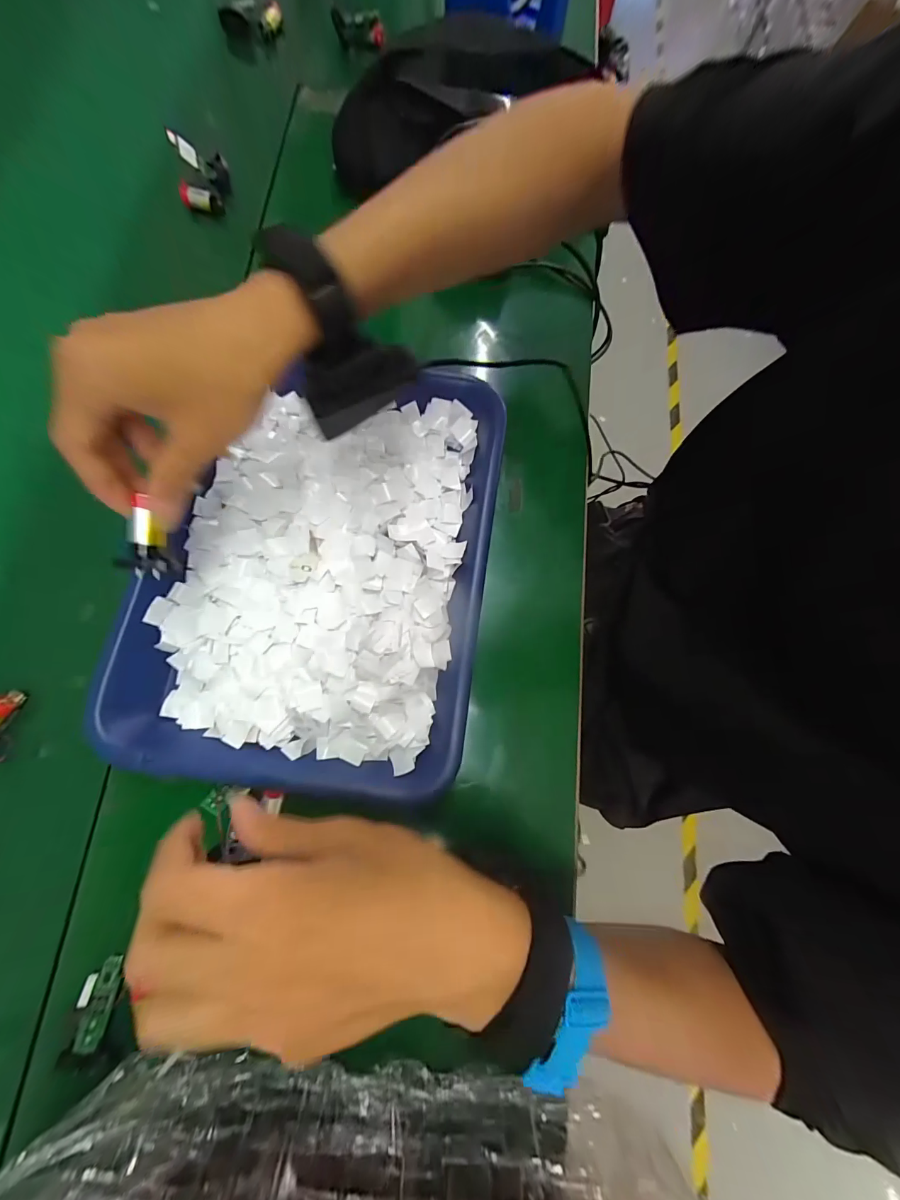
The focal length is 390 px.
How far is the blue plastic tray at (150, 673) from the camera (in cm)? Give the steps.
Edges: (423, 370), (420, 804)
Physical size ≈ 33.4 cm
Apparent size = √((423 − 420)² + (804 − 370)²) = 434 px
Depth = focal length × physical size / apparent size = 390 × 33.4 / 434 = 30.0 cm
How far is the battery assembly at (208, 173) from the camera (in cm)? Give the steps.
Edges: (172, 129), (192, 212)
Physical size ≈ 8.2 cm
Apparent size = √((192 − 172)² + (212 − 129)²) = 85 px
Depth = focal length × physical size / apparent size = 390 × 8.2 / 85 = 37.6 cm
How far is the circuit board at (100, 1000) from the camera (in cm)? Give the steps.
Edges: (115, 955), (76, 1057)
Physical size ≈ 6.9 cm
Apparent size = √((115 − 76)² + (1057 − 955)²) = 109 px
Depth = focal length × physical size / apparent size = 390 × 6.9 / 109 = 24.7 cm
